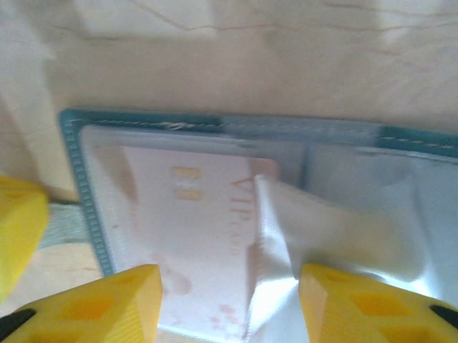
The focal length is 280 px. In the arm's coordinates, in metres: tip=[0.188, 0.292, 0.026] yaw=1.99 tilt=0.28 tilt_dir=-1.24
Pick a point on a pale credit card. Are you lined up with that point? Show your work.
Pale credit card: pixel (194, 207)
Where the gripper would land: (238, 255)
Offset right in the image ≈ -0.016 m
Offset up in the image ≈ 0.018 m
Image right, in the arm's axes = (cos(yaw), sin(yaw)) = (cos(1.99), sin(1.99)) = (-0.407, 0.913)
Image up, in the arm's axes = (-sin(yaw), cos(yaw)) = (-0.913, -0.407)
Move = offset right * image right + offset up * image up = -0.016 * (-0.407, 0.913) + 0.018 * (-0.913, -0.407) = (-0.010, -0.022) m
New position = tip + move = (0.188, 0.292) + (-0.010, -0.022) = (0.178, 0.270) m
Distance to move = sqrt((-0.010)^2 + (-0.022)^2) = 0.024 m
Lined up (within 0.02 m)? 0.024 >= 0.02, so no
